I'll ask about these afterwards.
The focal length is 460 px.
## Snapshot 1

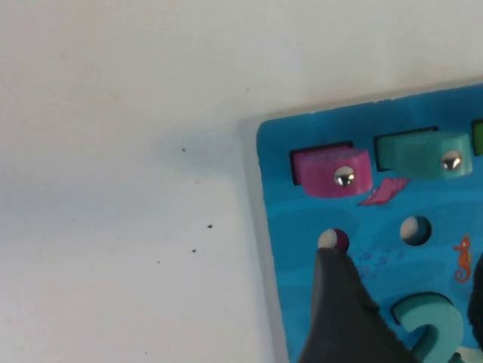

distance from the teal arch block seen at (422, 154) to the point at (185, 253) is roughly 9.4 cm
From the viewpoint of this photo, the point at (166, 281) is 18.1 cm away.
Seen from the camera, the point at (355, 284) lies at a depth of 9.3 cm.
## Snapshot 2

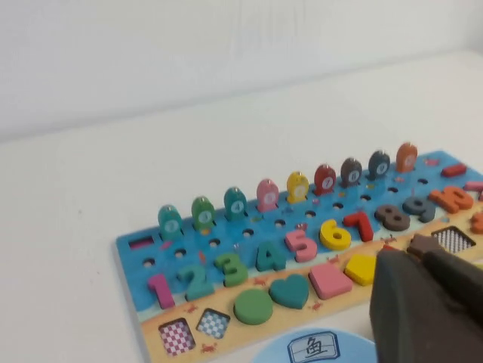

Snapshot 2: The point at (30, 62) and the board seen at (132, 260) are 37.5 cm apart.
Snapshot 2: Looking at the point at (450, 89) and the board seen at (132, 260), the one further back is the point at (450, 89).
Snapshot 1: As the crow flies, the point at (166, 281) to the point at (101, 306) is 2.8 cm.
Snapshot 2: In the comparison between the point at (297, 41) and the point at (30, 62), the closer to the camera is the point at (30, 62).
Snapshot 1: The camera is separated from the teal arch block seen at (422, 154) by 14.2 cm.
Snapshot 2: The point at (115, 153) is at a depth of 67.1 cm.
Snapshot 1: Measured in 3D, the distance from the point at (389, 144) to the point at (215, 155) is 6.3 cm.
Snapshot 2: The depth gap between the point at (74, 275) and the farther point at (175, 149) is 21.1 cm.
